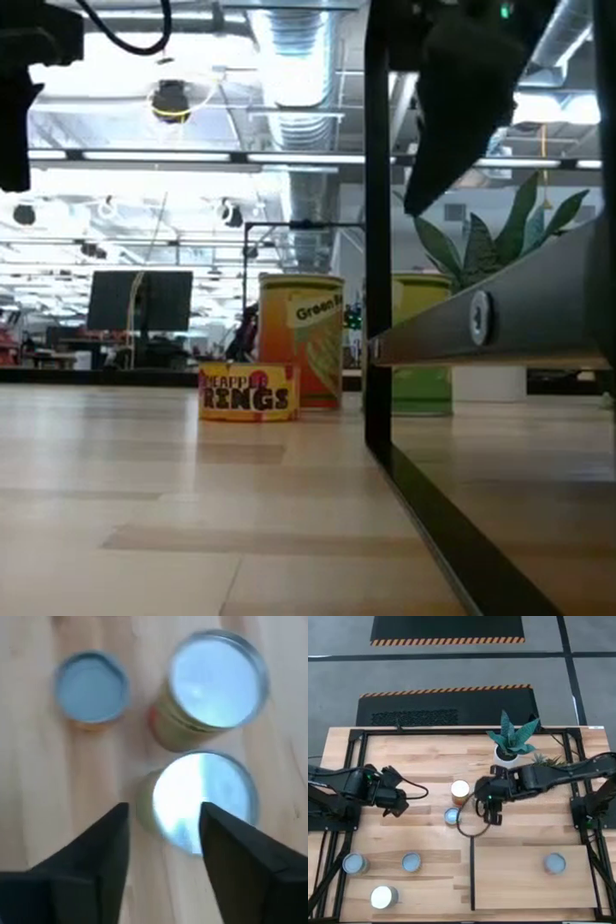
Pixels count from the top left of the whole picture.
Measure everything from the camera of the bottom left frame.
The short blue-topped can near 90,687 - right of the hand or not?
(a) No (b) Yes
(a)
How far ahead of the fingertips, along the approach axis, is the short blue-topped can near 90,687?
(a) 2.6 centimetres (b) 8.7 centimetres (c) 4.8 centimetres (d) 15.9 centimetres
(d)
